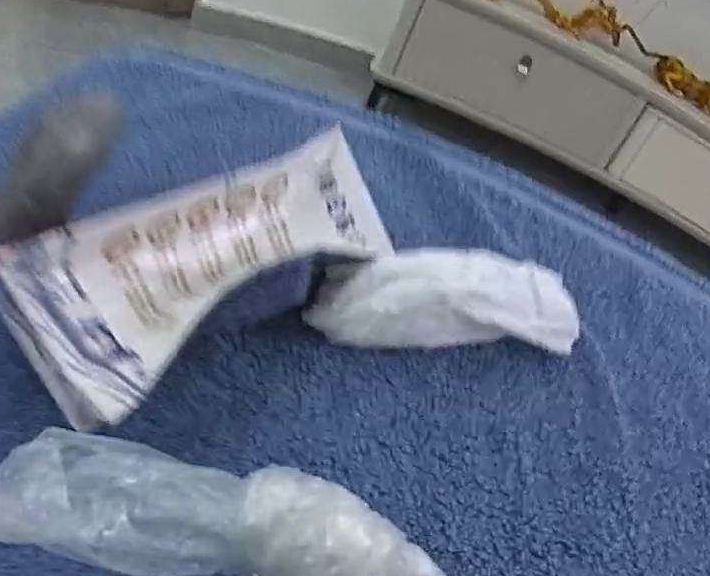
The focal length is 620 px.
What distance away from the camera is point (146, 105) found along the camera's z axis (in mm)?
312

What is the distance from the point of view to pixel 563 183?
5.455 ft

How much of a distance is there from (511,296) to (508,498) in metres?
0.08

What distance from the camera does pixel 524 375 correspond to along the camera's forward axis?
0.792 feet

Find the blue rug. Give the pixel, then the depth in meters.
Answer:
(569,464), 0.213 meters

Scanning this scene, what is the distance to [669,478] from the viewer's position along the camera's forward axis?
0.23 meters

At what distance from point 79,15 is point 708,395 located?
202.7 centimetres

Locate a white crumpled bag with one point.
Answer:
[450,300]

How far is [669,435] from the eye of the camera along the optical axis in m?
0.25

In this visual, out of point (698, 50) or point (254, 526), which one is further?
point (698, 50)

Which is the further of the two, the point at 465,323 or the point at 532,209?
the point at 532,209

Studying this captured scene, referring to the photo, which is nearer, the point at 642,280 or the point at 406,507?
the point at 406,507

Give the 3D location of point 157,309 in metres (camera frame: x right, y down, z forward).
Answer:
(-0.053, 0.004, 0.161)

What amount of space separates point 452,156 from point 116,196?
20.4 cm

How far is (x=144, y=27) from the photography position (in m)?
1.72

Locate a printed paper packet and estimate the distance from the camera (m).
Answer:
(190, 255), 0.174 m

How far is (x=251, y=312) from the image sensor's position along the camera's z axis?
7.57 inches

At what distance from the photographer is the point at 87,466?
0.11 m

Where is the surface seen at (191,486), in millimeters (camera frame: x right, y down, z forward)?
(-31, 36, 108)

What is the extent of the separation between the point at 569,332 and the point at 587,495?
7.1 cm
